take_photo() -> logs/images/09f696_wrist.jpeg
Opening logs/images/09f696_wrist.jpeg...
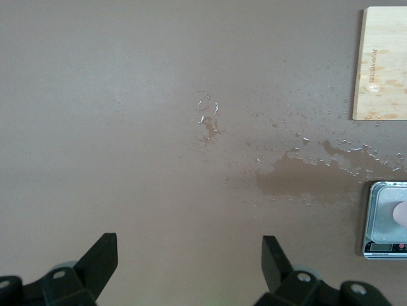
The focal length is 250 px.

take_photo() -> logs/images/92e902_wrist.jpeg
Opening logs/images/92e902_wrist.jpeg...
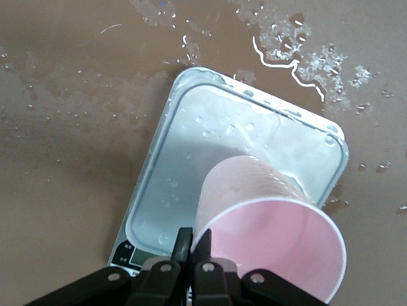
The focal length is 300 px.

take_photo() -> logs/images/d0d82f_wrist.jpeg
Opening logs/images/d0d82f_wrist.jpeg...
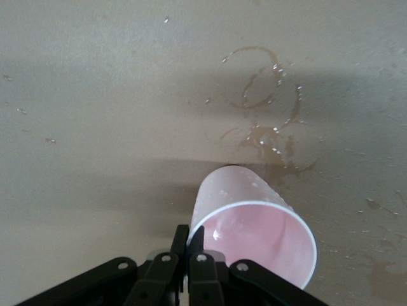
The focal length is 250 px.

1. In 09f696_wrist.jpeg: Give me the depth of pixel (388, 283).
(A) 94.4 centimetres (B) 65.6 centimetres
B
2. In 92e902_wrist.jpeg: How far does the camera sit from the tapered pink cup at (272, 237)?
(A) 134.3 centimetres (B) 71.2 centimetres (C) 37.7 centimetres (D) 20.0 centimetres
D
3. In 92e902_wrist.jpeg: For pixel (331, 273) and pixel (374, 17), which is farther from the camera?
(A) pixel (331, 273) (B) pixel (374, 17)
B
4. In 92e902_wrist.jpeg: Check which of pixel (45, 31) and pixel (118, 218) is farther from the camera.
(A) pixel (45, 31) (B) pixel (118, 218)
B
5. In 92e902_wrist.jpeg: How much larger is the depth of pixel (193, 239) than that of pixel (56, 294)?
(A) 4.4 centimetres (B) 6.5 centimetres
A
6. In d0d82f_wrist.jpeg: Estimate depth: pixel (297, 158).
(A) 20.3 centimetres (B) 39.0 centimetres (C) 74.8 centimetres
A
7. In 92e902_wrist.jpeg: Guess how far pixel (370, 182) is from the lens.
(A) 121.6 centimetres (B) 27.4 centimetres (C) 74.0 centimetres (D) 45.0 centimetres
B
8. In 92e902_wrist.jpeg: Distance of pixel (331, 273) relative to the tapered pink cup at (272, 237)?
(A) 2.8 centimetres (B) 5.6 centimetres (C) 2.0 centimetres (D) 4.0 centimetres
B
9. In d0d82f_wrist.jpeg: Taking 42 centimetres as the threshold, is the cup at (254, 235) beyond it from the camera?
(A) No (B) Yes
A
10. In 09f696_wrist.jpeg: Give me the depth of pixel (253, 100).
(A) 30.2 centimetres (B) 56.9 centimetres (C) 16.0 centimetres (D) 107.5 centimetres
B
